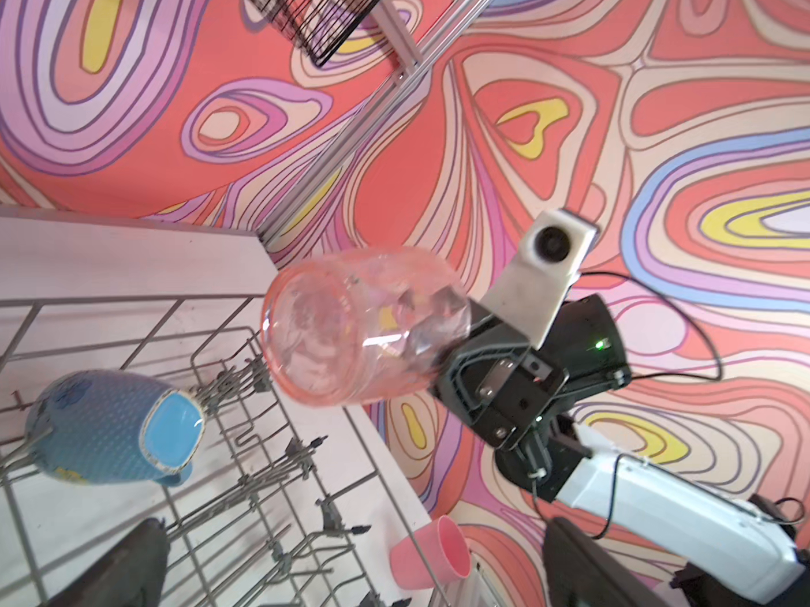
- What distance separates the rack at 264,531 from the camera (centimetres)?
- About 46.9 cm from the camera.
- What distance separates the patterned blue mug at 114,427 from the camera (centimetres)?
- About 25.1 cm from the camera.
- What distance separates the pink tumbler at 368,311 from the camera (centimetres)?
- About 16.2 cm from the camera.
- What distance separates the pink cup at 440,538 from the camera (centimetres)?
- About 58.8 cm from the camera.
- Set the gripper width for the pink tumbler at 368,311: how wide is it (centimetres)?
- Best guess: 6.4 cm.
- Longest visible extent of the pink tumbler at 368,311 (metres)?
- Approximately 0.112 m.
